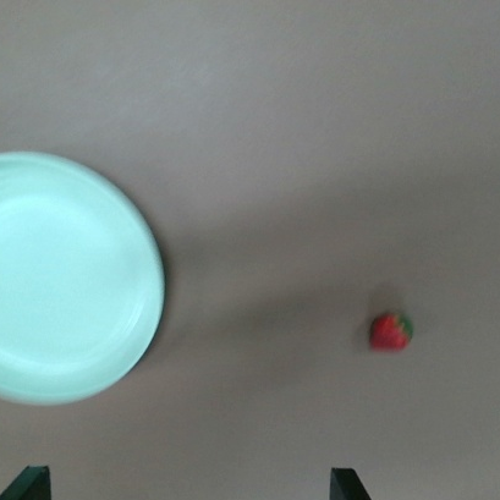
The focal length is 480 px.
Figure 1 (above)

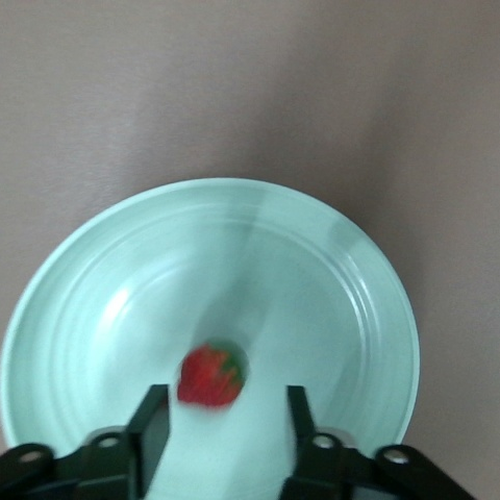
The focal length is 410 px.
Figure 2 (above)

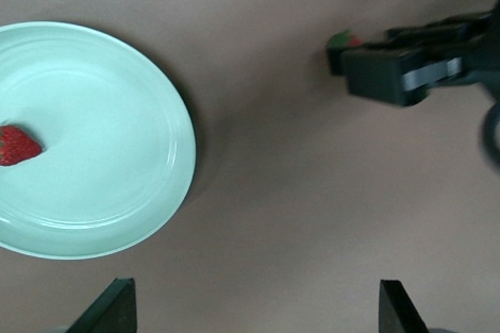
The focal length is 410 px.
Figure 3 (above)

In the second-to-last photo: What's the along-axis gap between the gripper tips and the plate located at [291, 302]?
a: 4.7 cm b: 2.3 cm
a
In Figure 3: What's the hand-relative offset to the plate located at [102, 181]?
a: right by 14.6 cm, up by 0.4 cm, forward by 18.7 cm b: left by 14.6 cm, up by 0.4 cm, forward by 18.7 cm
b
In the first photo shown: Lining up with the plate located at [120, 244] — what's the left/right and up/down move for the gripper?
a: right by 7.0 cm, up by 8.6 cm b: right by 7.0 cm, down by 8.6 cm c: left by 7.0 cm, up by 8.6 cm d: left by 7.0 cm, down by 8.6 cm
c
